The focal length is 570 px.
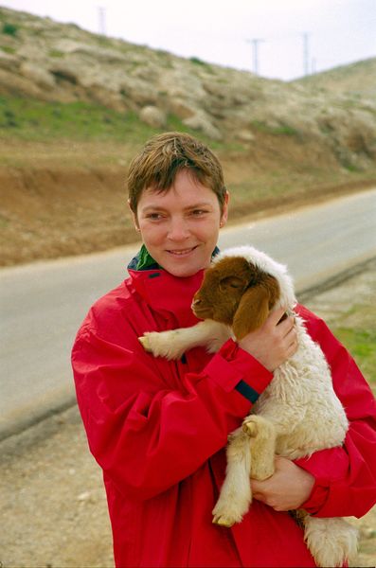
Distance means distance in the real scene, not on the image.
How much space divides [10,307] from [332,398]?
7727 mm

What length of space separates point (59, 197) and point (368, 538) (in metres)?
15.7

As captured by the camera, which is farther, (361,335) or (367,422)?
(361,335)

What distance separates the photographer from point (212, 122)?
3316 cm

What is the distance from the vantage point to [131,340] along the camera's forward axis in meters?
2.38

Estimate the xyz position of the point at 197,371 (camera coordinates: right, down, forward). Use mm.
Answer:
(40, 370, 2410)

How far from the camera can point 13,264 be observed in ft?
40.2

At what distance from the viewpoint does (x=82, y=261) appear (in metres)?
12.8

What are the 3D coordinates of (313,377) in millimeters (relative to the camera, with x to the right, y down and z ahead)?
(542, 405, 2475)

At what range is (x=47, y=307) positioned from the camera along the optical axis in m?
9.38

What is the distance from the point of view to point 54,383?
256 inches

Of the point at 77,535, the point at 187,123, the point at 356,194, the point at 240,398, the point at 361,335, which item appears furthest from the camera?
the point at 187,123

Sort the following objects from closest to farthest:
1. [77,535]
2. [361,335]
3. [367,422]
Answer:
[367,422] → [77,535] → [361,335]

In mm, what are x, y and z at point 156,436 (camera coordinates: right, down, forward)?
(-111, 545, 2033)

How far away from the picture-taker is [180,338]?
2.37 meters

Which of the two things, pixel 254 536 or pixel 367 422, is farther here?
pixel 367 422

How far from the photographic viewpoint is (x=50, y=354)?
7402 mm

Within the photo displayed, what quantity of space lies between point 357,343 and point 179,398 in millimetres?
5944

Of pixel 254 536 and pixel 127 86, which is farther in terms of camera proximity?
pixel 127 86

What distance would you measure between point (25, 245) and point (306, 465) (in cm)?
1221

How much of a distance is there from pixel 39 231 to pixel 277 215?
864 centimetres

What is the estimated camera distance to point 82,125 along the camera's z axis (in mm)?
26344

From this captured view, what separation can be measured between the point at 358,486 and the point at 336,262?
10765mm
